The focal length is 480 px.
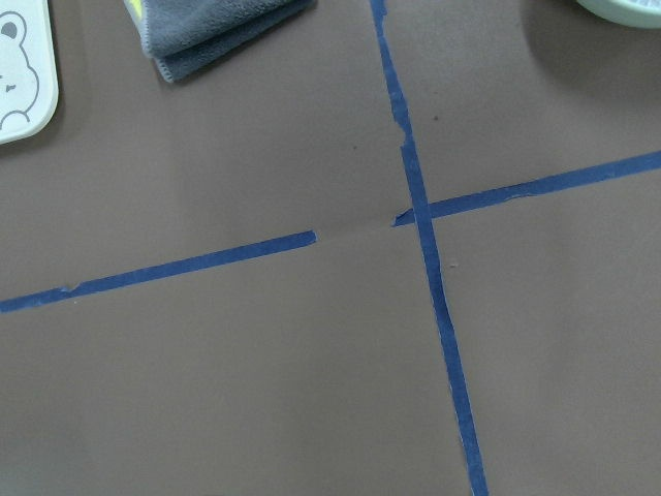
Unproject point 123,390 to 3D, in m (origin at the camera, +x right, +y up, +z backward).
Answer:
(-0.153, -0.106, -0.351)

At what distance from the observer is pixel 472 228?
11.88 inches

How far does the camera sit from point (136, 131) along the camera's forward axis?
13.81 inches

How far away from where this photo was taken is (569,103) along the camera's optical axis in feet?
0.954

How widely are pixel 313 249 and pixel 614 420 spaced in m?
0.211

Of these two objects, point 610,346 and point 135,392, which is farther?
point 135,392

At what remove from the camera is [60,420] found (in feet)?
1.189

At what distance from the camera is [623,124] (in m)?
0.285

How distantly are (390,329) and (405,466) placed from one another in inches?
3.51

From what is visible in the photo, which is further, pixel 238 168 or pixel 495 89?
pixel 238 168

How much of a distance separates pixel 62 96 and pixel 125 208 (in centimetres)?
10.2

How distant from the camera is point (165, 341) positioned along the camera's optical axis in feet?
1.131

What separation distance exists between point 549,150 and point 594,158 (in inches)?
1.02

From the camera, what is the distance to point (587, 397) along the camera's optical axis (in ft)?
0.943

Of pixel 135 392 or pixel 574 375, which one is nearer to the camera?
pixel 574 375

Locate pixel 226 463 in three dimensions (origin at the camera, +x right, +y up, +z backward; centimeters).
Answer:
(-7.4, -15.2, -33.5)

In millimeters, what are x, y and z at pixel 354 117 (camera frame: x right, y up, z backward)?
(15, 86, -318)

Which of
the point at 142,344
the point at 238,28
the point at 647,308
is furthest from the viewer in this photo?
the point at 142,344

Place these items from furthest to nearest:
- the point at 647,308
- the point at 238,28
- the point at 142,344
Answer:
1. the point at 142,344
2. the point at 238,28
3. the point at 647,308

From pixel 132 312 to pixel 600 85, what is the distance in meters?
0.347

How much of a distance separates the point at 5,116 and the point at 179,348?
0.751ft

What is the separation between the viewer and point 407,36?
1.021ft

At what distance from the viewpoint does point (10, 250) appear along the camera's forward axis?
372mm
